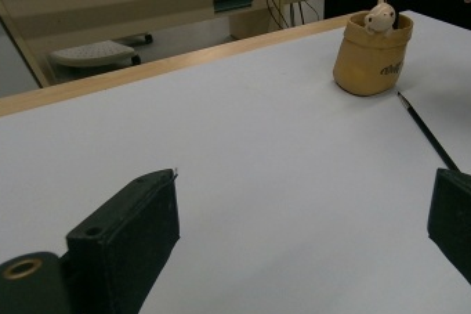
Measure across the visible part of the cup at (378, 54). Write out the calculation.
True size ~ 7.5 cm
Edge pixels: (341, 44), (403, 61)
Size in the image = sqrt((403 - 341)**2 + (61 - 44)**2) = 64 px
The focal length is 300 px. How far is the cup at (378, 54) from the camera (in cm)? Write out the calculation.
Depth = focal length * true size / size in the image = 300 * 7.5 / 64 = 35.2 cm
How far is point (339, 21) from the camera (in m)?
0.631
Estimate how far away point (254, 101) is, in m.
0.362
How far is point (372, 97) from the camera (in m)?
0.369
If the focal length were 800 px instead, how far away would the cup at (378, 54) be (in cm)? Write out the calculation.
Depth = focal length * true size / size in the image = 800 * 7.5 / 64 = 93.8 cm
